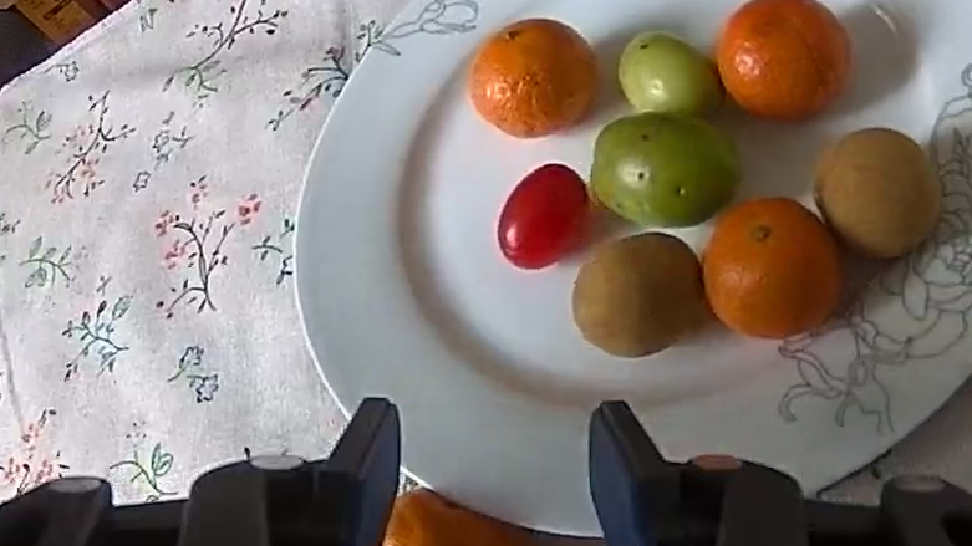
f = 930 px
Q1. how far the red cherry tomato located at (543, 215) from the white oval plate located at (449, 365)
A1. That's roughly 43mm.

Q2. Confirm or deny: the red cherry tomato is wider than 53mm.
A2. no

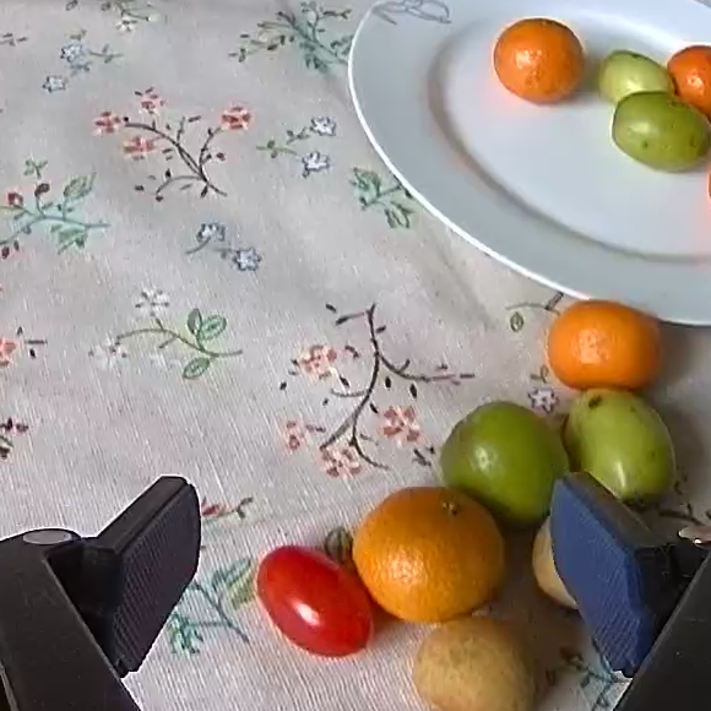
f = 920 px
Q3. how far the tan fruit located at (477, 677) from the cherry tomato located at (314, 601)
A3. That's roughly 40mm.

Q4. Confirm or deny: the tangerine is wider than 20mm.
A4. yes

